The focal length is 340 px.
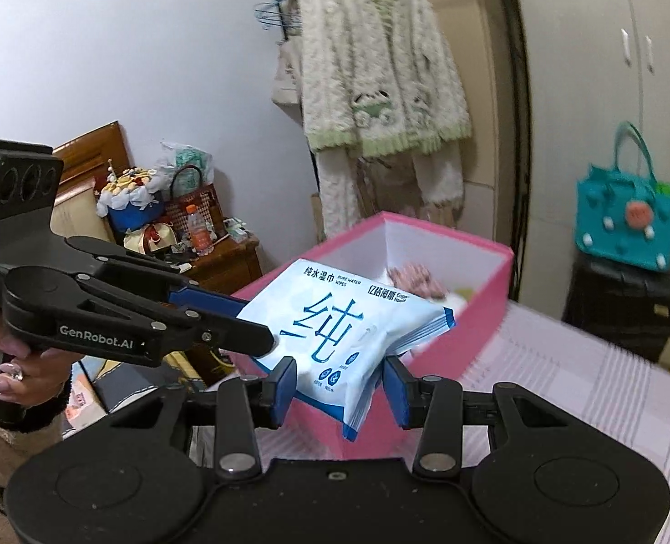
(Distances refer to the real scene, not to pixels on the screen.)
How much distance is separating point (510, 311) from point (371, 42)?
2.662 feet

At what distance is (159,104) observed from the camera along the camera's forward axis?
1.073 metres

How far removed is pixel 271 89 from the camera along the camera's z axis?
1319 millimetres

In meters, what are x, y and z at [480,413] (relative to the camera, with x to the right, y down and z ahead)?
(0.041, 0.039, 0.083)

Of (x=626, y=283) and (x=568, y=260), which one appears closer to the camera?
(x=626, y=283)

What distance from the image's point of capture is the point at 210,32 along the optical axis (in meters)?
1.059

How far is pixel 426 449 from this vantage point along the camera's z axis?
5.9 centimetres

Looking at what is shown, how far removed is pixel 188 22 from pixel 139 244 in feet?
2.980

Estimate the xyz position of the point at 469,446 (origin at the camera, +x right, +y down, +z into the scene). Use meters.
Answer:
(0.127, 0.164, 0.273)

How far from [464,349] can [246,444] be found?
1.005 feet

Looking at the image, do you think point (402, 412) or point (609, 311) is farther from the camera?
point (609, 311)

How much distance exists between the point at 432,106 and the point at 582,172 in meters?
0.517

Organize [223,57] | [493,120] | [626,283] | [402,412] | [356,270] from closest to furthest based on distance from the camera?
[402,412]
[356,270]
[626,283]
[493,120]
[223,57]

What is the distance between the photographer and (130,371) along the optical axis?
0.746m

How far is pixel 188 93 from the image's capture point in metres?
1.124

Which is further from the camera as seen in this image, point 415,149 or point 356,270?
point 415,149

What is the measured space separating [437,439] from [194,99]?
56.32 inches

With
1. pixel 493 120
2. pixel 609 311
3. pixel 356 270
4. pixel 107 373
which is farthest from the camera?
pixel 493 120

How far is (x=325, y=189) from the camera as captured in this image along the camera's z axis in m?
1.016

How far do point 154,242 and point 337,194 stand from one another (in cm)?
64.0

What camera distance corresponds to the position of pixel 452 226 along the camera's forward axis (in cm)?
121.0

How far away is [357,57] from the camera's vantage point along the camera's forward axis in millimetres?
814

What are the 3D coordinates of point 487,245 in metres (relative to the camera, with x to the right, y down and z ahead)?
(0.181, -0.033, 0.375)
